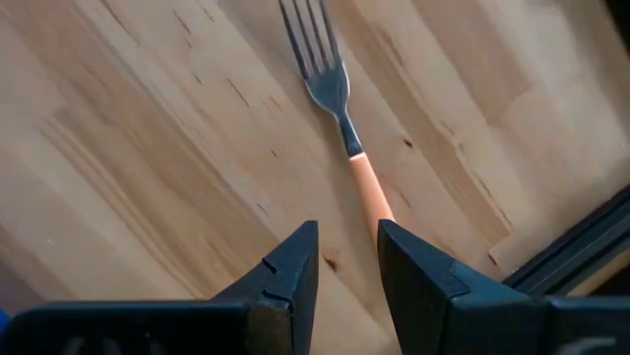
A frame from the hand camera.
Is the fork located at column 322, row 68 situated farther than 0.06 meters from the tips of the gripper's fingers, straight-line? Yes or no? Yes
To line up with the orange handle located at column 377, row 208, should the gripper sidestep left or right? Right
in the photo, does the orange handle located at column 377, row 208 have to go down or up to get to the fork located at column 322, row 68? Up
